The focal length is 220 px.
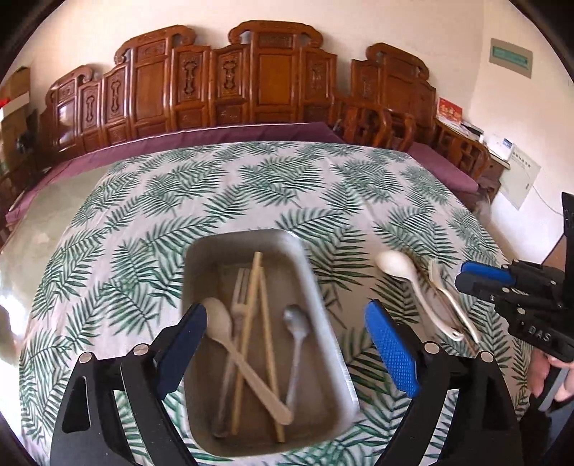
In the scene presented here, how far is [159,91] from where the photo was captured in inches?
33.28

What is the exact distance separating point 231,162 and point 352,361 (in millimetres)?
451

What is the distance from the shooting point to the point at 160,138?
35.14 inches

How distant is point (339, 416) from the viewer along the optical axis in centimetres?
14.4

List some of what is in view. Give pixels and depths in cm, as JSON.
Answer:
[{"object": "white ceramic spoon", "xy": [413, 283], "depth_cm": 25.1}, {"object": "grey rectangular tray", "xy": [325, 323], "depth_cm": 17.4}]

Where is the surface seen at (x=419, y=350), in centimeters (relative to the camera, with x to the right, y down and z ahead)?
(5.4, 4.3, 7.1)

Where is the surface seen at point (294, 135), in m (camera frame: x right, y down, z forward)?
(0.035, -0.502, 0.931)

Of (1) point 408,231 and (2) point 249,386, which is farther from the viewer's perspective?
(1) point 408,231

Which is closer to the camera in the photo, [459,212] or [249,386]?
[249,386]

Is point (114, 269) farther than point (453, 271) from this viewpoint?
No

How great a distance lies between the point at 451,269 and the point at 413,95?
1.419m

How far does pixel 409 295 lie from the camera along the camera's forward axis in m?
0.256

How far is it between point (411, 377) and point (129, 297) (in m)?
0.289

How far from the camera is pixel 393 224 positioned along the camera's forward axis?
357 millimetres

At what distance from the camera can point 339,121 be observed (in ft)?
3.316

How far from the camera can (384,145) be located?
715mm

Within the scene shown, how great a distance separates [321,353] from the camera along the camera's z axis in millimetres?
194

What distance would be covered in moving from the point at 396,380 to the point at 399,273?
0.688ft
